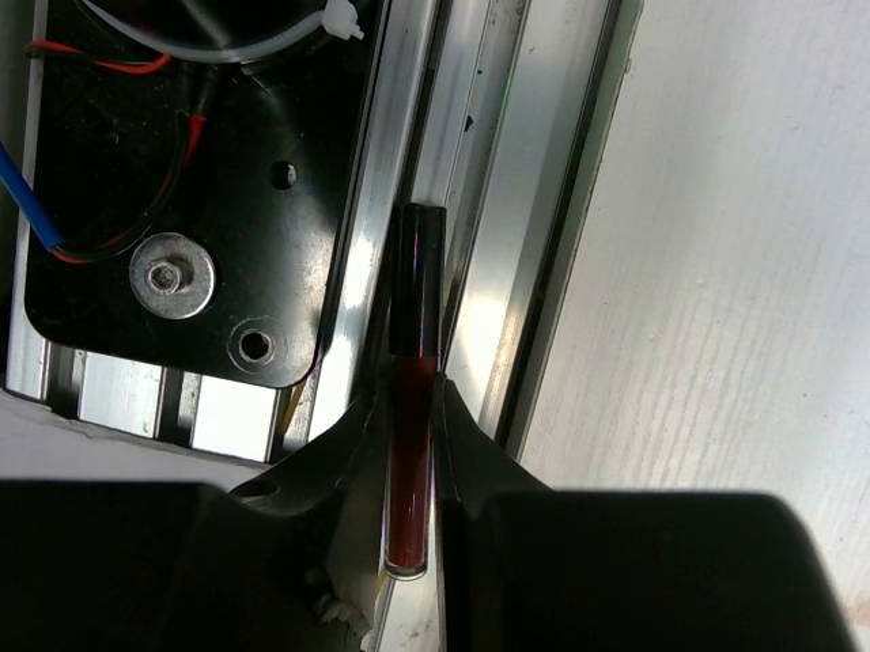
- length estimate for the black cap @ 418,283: 1.4 inches
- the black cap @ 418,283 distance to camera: 5.2 inches
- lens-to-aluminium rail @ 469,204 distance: 5.3 inches
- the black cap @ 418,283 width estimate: 0.5 inches
